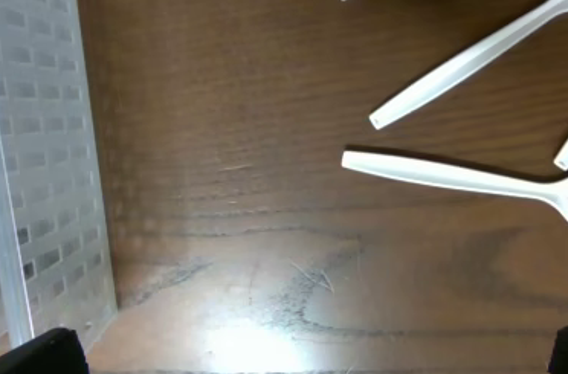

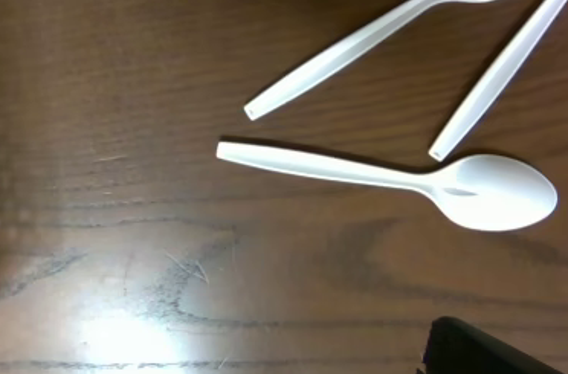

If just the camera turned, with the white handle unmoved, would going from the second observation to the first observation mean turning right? no
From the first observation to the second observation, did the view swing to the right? yes
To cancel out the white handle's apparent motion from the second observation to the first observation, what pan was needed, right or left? right
